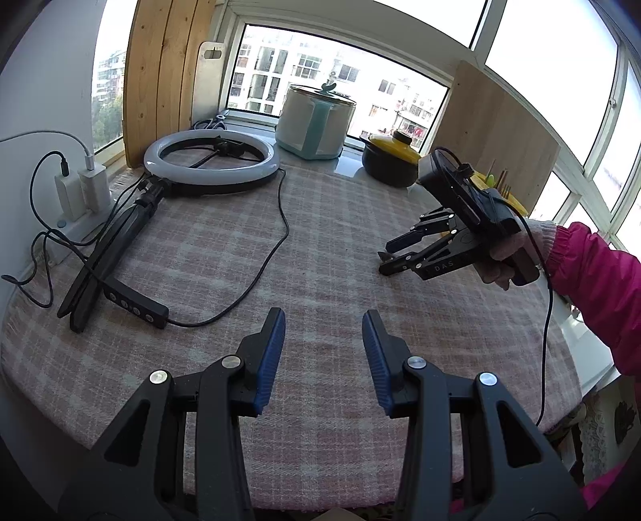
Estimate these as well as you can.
Prompt: Locate the pink checked tablecloth with one point.
Response: (320,256)

